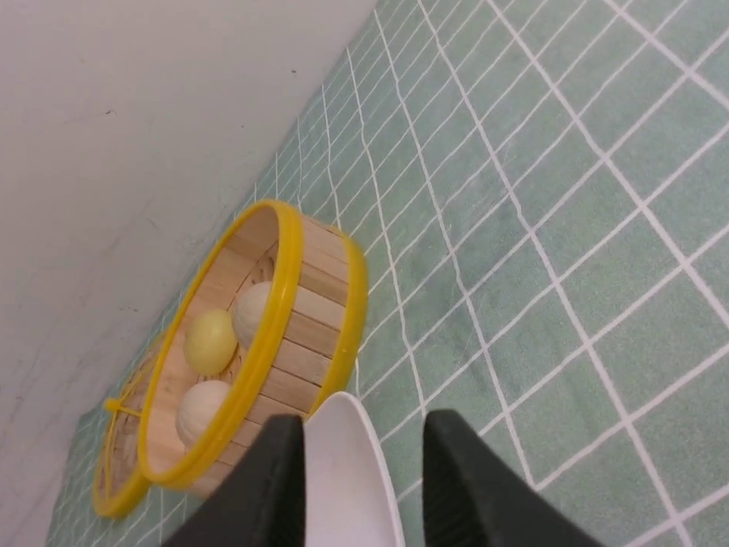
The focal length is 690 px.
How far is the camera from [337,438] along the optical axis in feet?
1.282

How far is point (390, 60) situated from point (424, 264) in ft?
0.910

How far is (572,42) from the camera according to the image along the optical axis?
15.60 inches

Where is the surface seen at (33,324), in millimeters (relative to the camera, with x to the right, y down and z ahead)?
(-454, 70, 928)

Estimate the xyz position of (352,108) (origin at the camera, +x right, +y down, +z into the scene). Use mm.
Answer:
(-12, -159, 668)

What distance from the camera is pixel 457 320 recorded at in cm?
37.3

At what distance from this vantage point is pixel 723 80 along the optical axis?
291mm

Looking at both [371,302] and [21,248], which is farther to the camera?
[21,248]

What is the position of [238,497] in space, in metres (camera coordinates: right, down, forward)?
(-0.016, 0.028, 0.086)

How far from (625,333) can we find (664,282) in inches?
0.96

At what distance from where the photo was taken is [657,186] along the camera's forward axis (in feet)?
0.970

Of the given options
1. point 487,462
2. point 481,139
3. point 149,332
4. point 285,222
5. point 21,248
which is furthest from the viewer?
point 149,332

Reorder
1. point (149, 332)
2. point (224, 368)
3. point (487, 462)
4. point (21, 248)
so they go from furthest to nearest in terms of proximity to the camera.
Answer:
point (149, 332) → point (21, 248) → point (224, 368) → point (487, 462)

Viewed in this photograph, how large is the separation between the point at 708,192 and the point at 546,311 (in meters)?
0.082

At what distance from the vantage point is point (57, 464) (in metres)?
1.063

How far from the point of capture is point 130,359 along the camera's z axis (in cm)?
99.5

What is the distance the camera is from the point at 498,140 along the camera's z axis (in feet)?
1.370

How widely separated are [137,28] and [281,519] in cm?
75.2

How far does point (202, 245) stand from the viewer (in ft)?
2.979

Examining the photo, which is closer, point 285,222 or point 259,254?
point 285,222

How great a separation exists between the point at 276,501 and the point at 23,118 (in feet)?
2.641

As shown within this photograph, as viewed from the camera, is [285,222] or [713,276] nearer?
[713,276]

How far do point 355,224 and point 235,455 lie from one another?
20.5cm
